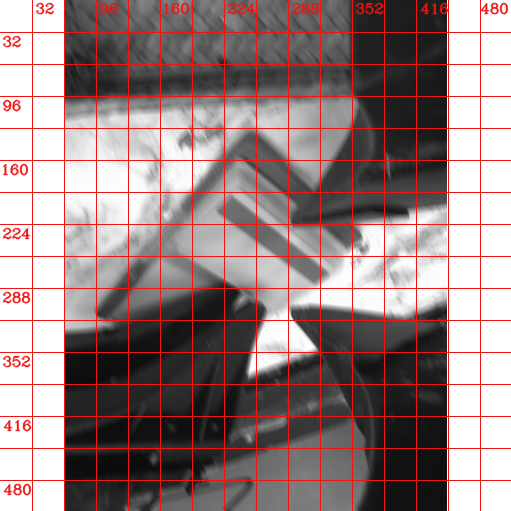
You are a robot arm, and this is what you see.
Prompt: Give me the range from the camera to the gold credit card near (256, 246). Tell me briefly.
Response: 183 mm, roughly.

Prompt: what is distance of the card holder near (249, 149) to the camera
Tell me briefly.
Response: Somewhere near 160 mm.

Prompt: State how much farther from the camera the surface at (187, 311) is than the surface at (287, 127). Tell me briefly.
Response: About 33 mm.

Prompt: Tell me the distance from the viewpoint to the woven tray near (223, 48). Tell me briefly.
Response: Roughly 139 mm from the viewpoint.

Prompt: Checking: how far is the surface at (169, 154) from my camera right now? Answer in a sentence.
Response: I'd say 163 mm.

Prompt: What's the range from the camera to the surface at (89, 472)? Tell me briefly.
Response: Looks like 129 mm.

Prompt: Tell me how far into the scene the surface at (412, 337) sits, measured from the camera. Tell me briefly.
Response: 93 mm or so.

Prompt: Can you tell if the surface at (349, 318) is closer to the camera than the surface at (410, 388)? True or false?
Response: false

